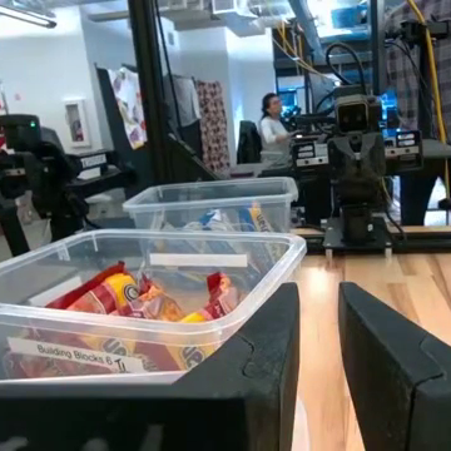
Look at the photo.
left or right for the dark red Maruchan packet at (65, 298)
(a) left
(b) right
a
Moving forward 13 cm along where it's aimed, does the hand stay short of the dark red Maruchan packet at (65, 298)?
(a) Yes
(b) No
a
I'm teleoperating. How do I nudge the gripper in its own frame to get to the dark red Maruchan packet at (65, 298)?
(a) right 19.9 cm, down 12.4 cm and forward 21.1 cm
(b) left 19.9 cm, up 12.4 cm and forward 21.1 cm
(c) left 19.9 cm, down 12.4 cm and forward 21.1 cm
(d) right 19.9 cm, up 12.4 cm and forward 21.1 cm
c
